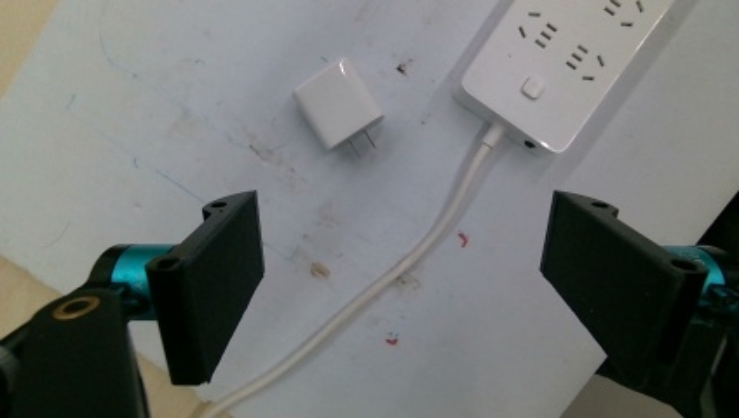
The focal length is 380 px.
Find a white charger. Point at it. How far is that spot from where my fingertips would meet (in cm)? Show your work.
Where the fingertips would meet: pixel (403, 215), depth ≈ 11.2 cm
White charger: pixel (337, 105), depth ≈ 26.4 cm
Forward = object depth − fingertip depth = 26.4 − 11.2 = 15.2 cm
Right of the fingertips ≈ -3.3 cm
Down from the fingertips ≈ -7.4 cm
Distance = √(forward² + right² + down²) = √(15.2² + (-3.3)² + (-7.4)²) = 17.2 cm
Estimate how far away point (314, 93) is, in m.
0.263
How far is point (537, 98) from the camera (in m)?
0.251
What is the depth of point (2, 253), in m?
0.299
